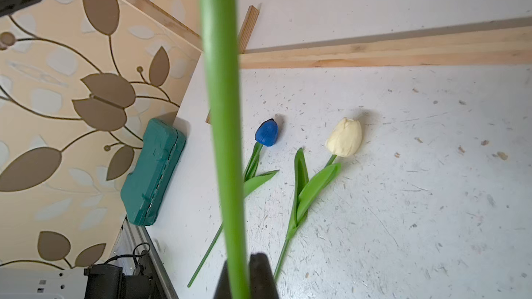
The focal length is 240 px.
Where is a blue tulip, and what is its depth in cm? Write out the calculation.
Location: (266, 134)
Opposite edges: (262, 144), (274, 120)
Span in pixels = √((274 - 262)² + (144 - 120)²) = 27 px
Actual span ≈ 4.0 cm
Distance from the camera = focal length × actual span / span in pixels = 240 × 4.0 / 27 = 35.6 cm
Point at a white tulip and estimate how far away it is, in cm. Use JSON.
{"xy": [344, 141], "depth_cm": 27.7}
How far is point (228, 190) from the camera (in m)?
0.056
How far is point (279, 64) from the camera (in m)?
0.421
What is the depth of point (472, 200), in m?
0.206
